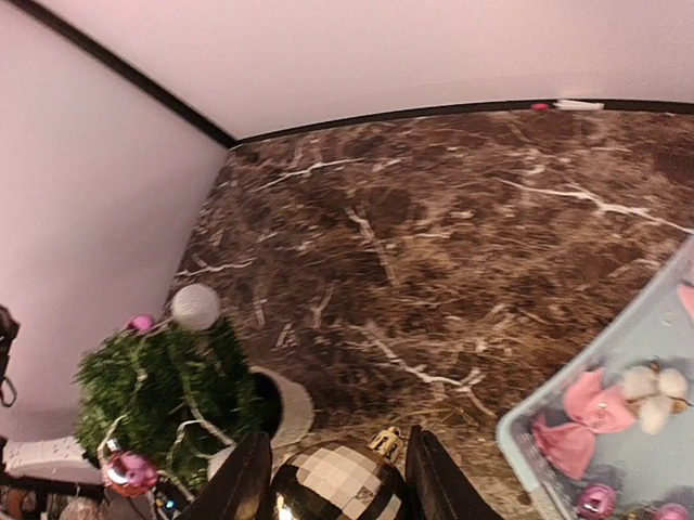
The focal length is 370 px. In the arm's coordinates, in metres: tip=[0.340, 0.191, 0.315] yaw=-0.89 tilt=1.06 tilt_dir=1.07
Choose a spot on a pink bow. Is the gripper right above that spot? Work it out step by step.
Pink bow: at (596, 411)
Going straight down, the gripper lands at: (338, 449)
Offset right in the image ≈ 0.088 m
Offset up in the image ≈ 0.004 m
Image right, in the arm's axes = (cos(yaw), sin(yaw)) = (cos(-0.89), sin(-0.89)) = (0.629, -0.777)
Image up, in the arm's axes = (-sin(yaw), cos(yaw)) = (0.777, 0.629)
Move = offset right × image right + offset up × image up = 0.088 × (0.629, -0.777) + 0.004 × (0.777, 0.629) = (0.058, -0.066) m
Goal = tip + move = (0.340, 0.191) + (0.058, -0.066) = (0.398, 0.125) m
Distance to move = √(0.058² + (-0.066)²) = 0.088 m
Lined up (within 0.02 m)? 0.088 ≥ 0.02, so no
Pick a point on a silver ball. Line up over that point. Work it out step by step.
Silver ball: at (196, 308)
Going straight down, the gripper lands at: (338, 449)
Offset right in the image ≈ -0.247 m
Offset up in the image ≈ 0.128 m
Image right, in the arm's axes = (cos(yaw), sin(yaw)) = (cos(-0.89), sin(-0.89)) = (0.629, -0.777)
Image up, in the arm's axes = (-sin(yaw), cos(yaw)) = (0.777, 0.629)
Move = offset right × image right + offset up × image up = -0.247 × (0.629, -0.777) + 0.128 × (0.777, 0.629) = (-0.056, 0.272) m
Goal = tip + move = (0.340, 0.191) + (-0.056, 0.272) = (0.284, 0.463) m
Distance to move = √((-0.056)² + 0.272²) = 0.278 m
Lined up before the move (within 0.02 m)? 0.278 ≥ 0.02, so no
